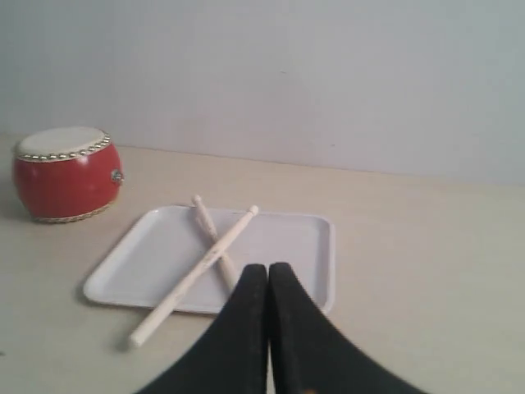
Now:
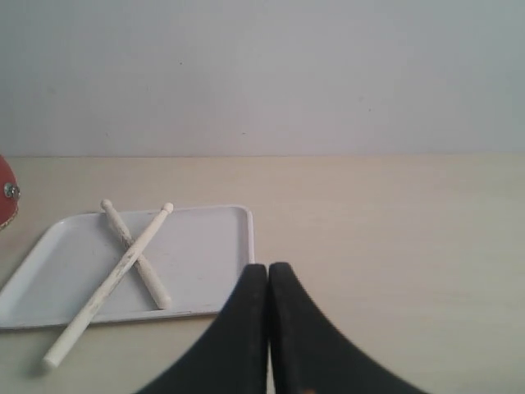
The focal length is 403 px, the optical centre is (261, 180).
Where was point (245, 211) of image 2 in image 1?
[328, 223]
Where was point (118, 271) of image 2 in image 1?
[204, 264]
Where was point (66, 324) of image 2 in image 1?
[152, 307]
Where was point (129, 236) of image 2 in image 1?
[215, 233]
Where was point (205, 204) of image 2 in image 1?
[288, 212]
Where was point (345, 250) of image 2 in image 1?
[435, 280]
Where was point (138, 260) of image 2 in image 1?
[221, 257]
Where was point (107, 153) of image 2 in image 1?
[201, 151]
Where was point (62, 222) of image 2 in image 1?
[156, 211]
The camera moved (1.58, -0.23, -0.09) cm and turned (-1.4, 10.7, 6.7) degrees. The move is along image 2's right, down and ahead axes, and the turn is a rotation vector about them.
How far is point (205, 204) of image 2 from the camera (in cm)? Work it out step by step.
Same point in image 1: (288, 212)
Lens distortion: small
Without the rotation = (288, 212) rotated by (1.4, -10.7, -6.7) degrees = (216, 203)
Shift in x = 216 - 205 = 11 px
Pixels from centre = 216 - 261 = -45 px
Depth = (focal length * move right - pixels from centre * move ahead) / shift = (403 * 1.58 - (-45) * (-0.09)) / 11 = (636.74 - 4.05) / 11 = 632.69 / 11 = 57.5 cm
